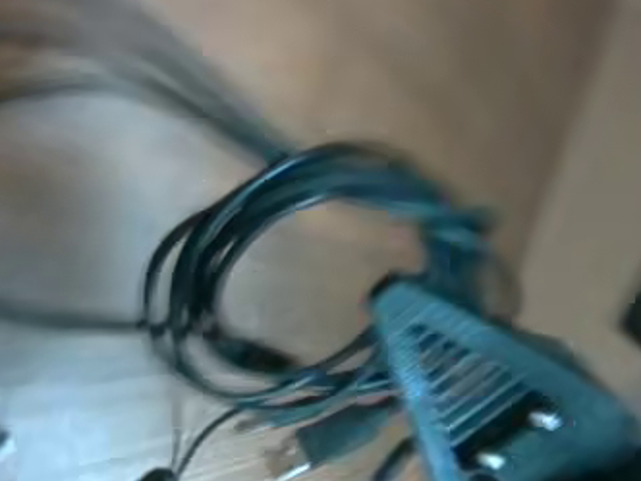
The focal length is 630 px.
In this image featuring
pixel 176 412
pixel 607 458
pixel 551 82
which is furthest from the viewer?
pixel 551 82

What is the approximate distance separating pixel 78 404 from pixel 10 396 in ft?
0.110

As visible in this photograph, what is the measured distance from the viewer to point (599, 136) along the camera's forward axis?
0.800 m

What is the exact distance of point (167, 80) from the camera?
0.807 ft

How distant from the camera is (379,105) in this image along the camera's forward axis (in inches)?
15.50

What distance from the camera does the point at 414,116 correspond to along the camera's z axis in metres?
0.438

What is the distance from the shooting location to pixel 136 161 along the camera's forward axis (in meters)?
0.245

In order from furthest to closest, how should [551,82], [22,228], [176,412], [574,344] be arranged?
[574,344] → [551,82] → [176,412] → [22,228]

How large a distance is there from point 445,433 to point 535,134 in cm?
58.0

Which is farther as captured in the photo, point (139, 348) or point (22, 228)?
point (139, 348)

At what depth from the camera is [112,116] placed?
0.754 feet

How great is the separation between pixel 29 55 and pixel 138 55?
0.140 feet

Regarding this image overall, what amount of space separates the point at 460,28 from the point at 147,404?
338mm

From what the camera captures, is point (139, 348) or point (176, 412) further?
point (176, 412)

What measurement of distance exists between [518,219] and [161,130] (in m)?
0.595

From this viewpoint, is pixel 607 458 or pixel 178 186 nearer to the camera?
pixel 607 458

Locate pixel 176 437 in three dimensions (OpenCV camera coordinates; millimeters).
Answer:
(-74, 101, 315)

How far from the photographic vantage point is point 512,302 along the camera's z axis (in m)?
0.823

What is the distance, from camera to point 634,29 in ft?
2.621

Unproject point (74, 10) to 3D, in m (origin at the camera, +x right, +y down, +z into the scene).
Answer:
(-0.079, -0.073, 0.206)

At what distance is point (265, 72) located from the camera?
29.4 centimetres

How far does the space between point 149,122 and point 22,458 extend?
13.9 centimetres

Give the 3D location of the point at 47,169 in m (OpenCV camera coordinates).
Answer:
(-0.092, -0.024, 0.214)
